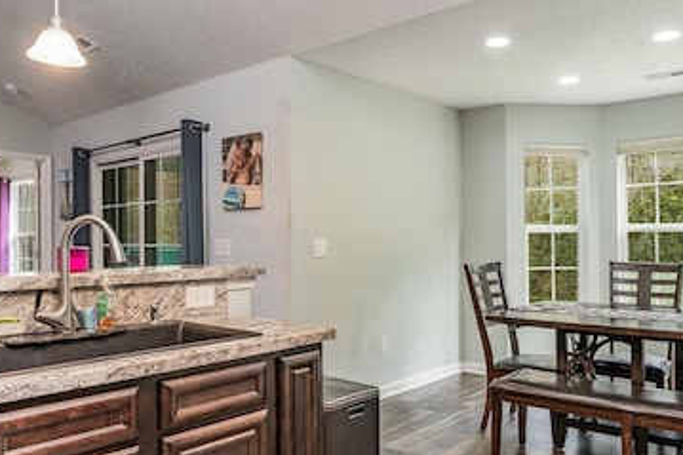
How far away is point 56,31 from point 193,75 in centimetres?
213

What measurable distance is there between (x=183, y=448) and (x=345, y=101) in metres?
3.03

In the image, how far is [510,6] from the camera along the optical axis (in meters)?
3.04

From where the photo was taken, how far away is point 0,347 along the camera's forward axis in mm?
1847

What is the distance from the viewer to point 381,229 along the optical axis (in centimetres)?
448

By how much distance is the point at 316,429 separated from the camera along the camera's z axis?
198cm

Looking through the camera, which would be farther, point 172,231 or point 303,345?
point 172,231

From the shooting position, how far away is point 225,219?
13.9ft

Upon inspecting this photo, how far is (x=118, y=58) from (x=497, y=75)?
2747mm

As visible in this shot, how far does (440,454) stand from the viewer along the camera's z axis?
326 cm

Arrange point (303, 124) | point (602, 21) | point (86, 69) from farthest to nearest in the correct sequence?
point (86, 69)
point (303, 124)
point (602, 21)

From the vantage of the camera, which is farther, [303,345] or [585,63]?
[585,63]

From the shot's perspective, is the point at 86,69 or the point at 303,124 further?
the point at 86,69

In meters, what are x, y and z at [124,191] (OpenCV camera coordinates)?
(-1.93, -0.32, 5.40)

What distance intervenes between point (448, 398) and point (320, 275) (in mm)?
1448

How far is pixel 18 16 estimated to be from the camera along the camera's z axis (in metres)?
4.08

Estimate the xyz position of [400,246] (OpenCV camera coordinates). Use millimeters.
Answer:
(488, 156, 4654)

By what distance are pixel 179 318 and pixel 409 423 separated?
2081 millimetres

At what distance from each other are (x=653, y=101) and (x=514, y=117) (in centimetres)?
118

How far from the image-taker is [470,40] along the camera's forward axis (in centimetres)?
357

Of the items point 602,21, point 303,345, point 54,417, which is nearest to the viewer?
point 54,417

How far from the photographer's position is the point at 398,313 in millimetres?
4625

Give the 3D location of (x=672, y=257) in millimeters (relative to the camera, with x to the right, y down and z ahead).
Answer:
(2857, 263, 4799)
